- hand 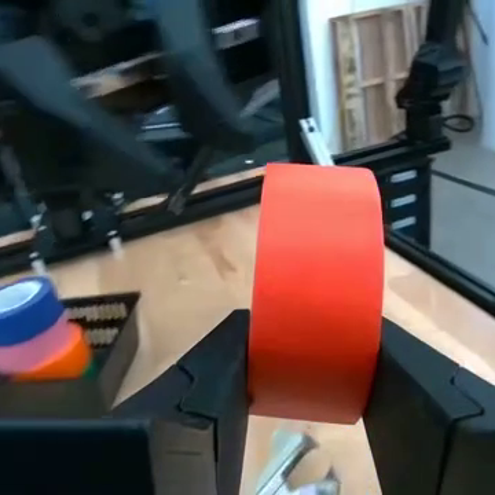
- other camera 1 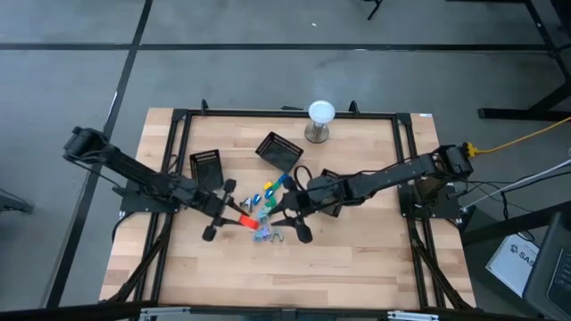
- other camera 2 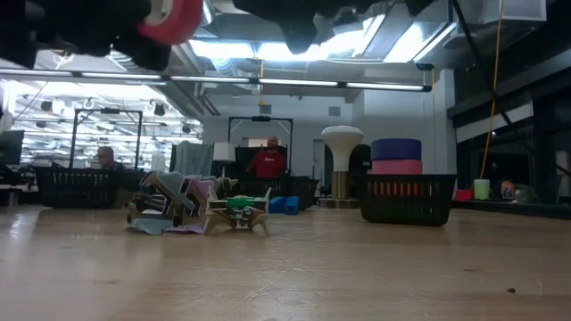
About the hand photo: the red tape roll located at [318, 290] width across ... 2.7 cm.
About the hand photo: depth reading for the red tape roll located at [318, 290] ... 9.2 cm.
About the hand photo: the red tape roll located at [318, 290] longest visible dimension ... 6.1 cm.
